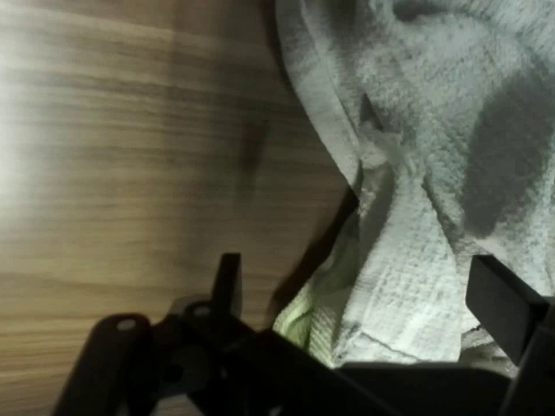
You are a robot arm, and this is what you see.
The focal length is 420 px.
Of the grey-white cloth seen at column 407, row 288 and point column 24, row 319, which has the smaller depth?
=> the grey-white cloth seen at column 407, row 288
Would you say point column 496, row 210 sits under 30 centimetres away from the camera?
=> yep
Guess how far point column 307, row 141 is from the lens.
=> 18.8 centimetres
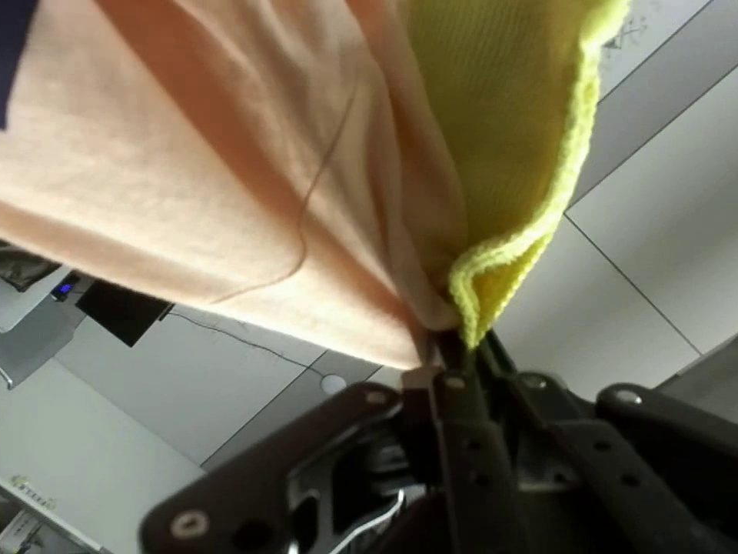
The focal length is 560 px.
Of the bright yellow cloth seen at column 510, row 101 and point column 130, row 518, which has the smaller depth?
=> the bright yellow cloth seen at column 510, row 101
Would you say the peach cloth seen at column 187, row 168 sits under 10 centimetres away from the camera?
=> nope
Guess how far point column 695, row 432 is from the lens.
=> 10.8 centimetres
